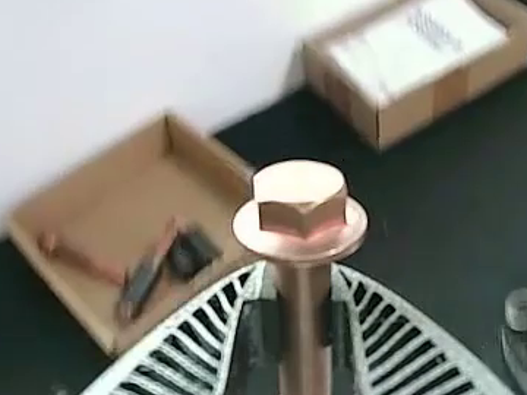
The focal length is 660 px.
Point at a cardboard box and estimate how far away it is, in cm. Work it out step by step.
Pixel: (111, 207)
Endpoints: (54, 290), (239, 158)
Apparent size = √((239 − 54)² + (290 − 158)²) = 227 px
Real size ≈ 16.0 cm
Distance from the camera = focal length × real size ÷ apparent size = 660 × 16.0 ÷ 227 = 46.5 cm
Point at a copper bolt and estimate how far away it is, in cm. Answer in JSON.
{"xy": [308, 239], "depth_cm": 11.0}
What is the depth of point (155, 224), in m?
0.504
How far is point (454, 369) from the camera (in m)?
0.096
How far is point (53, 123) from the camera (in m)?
0.501
